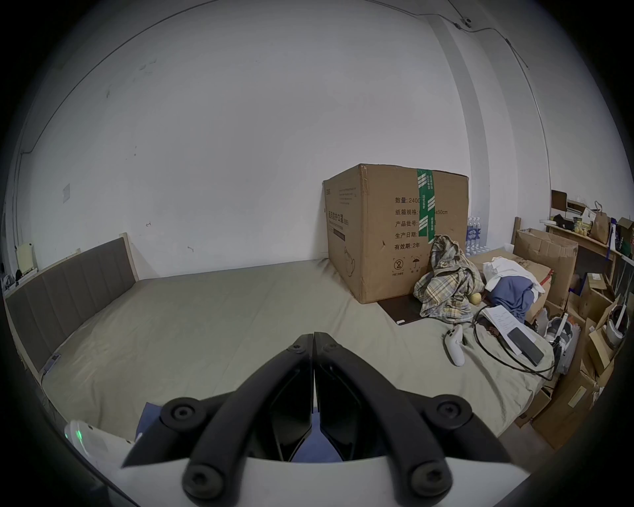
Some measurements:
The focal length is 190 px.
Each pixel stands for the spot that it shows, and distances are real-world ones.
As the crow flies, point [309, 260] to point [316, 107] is 99 cm.
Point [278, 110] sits 91 cm from the camera.
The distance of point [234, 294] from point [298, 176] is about 75 cm.
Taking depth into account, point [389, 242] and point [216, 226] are 99 cm apart.
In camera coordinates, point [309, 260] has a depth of 119 cm.
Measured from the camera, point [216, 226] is 106 cm away.
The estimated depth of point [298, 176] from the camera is 107 cm.
